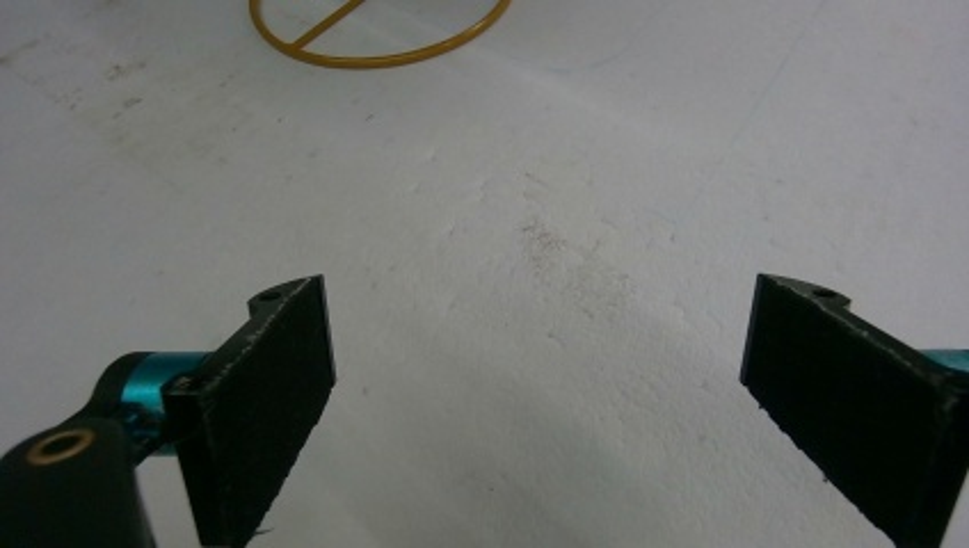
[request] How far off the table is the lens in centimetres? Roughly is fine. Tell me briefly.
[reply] It's 16cm up.
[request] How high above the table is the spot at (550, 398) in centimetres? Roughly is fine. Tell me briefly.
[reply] It's 0cm up.
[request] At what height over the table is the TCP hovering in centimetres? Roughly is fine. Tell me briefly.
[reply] The drop is 6cm.
